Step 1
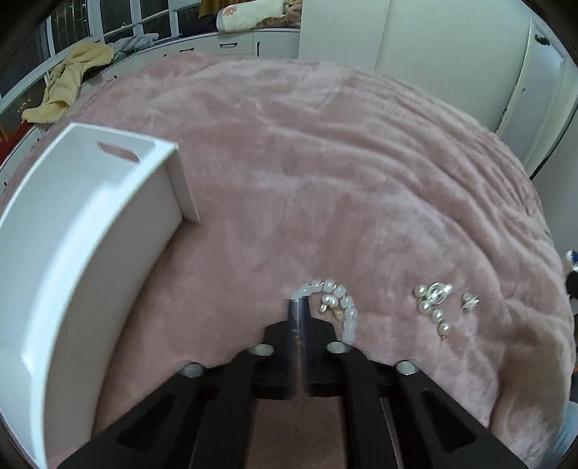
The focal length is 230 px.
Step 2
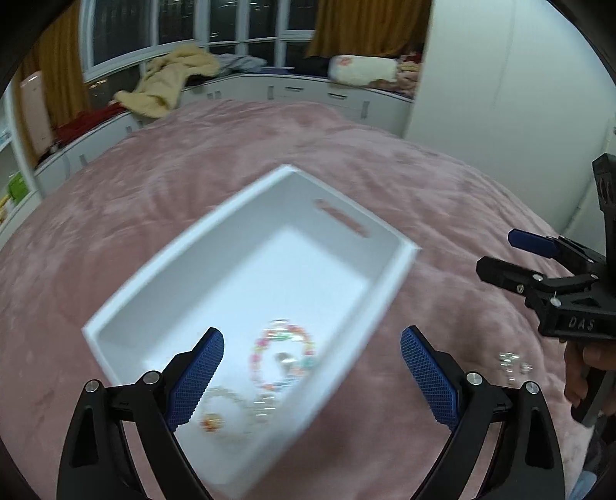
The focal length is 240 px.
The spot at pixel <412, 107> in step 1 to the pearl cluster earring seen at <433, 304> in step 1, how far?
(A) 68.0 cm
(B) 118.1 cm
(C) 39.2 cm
C
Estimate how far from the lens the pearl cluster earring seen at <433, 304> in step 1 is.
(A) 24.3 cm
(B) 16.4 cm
B
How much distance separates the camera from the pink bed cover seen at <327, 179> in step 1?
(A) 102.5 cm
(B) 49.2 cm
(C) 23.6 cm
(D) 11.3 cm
C
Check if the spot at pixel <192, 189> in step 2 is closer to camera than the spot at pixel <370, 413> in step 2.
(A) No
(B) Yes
A
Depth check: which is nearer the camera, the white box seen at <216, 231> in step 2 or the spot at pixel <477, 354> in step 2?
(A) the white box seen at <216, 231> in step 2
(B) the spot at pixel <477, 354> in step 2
A
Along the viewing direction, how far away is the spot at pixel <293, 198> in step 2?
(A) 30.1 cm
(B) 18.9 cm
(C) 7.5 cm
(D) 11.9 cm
A
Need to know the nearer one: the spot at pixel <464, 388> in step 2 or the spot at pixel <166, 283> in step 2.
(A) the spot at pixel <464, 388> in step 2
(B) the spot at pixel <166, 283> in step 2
A
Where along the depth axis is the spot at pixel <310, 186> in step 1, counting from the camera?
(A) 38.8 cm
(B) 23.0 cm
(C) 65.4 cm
B
